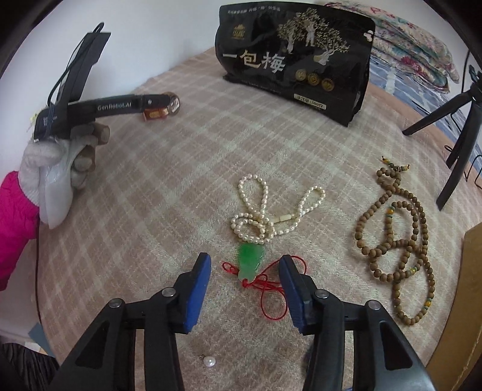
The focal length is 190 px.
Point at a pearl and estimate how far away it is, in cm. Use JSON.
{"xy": [210, 361], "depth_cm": 9.3}
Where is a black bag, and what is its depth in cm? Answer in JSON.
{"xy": [292, 56], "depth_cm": 17.0}
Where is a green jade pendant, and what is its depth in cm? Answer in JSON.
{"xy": [250, 255], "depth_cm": 13.0}
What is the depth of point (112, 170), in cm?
18.9
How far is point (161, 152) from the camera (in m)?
0.191
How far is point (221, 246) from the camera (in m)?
0.137
